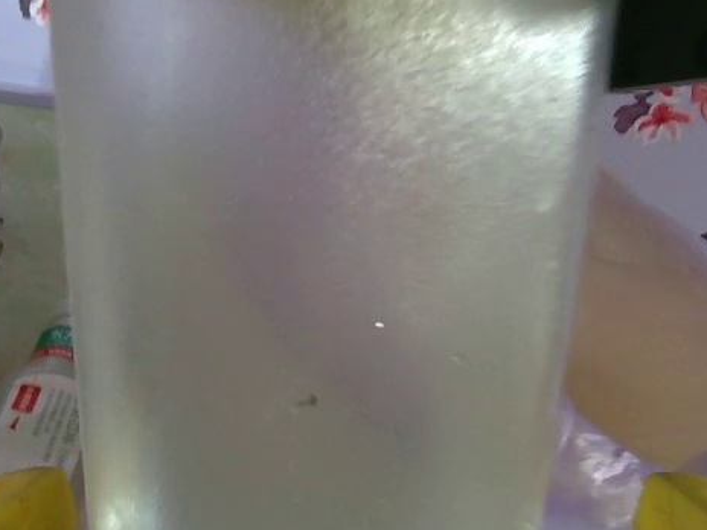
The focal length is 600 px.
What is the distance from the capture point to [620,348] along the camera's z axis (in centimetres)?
31.8

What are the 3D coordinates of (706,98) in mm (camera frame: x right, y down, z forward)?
(368, -174, 626)

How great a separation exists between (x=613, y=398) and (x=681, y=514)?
259 millimetres

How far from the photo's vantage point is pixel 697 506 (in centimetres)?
7.4

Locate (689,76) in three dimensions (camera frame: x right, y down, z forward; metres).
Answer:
(0.047, -0.026, 0.084)

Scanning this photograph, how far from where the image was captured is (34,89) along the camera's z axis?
59.8 centimetres

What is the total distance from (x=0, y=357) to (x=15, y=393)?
9.0 centimetres

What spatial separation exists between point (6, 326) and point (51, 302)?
0.040m

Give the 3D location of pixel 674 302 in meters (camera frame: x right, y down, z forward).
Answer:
(0.164, 0.019, 0.306)

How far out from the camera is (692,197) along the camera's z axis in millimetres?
639

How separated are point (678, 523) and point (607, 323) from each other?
266 mm

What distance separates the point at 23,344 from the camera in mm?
399

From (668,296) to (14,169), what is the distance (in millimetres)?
506

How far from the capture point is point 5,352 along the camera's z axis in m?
0.388

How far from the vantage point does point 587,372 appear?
326mm

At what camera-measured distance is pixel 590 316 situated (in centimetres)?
33.4

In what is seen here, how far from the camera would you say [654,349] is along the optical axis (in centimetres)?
30.6
